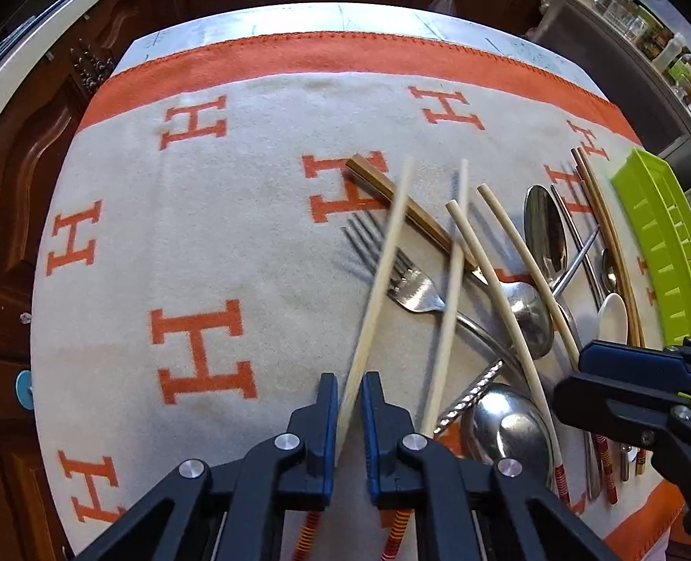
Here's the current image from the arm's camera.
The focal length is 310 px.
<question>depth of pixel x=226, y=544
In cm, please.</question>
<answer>3.9</answer>
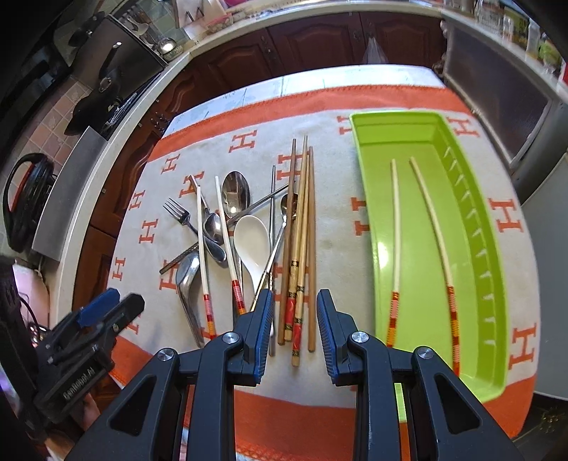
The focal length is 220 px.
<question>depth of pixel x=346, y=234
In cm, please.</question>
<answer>21.6</answer>
